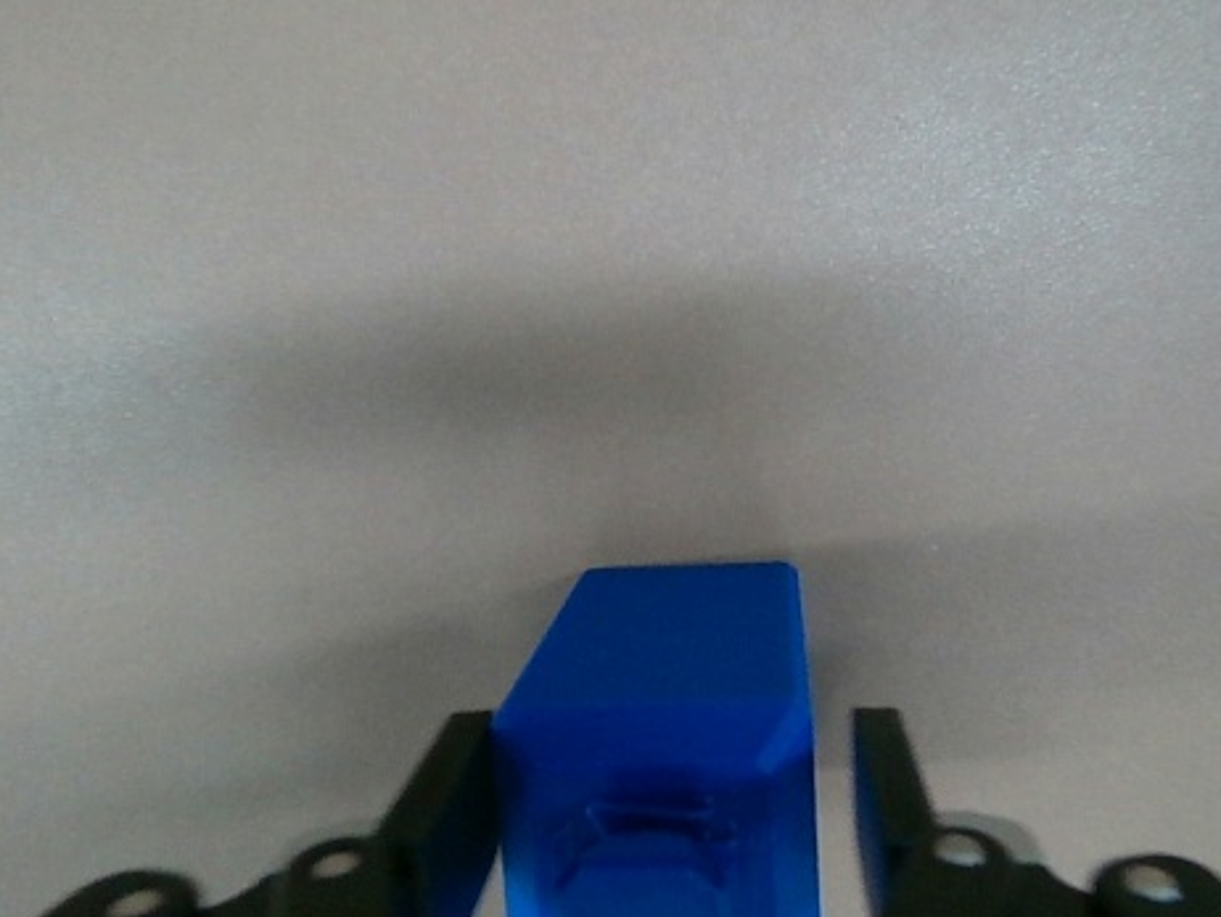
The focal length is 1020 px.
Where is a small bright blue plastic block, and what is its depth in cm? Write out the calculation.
Location: (656, 743)
Edge pixels: (500, 797), (812, 785)
Span in pixels = √((812 − 500)² + (797 − 785)²) = 312 px
Actual span ≈ 4.4 cm
Distance = focal length × actual span ÷ span in pixels = 1020 × 4.4 ÷ 312 = 14.4 cm
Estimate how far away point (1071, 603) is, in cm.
20.9
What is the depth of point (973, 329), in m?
0.204
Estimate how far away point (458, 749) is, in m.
0.136
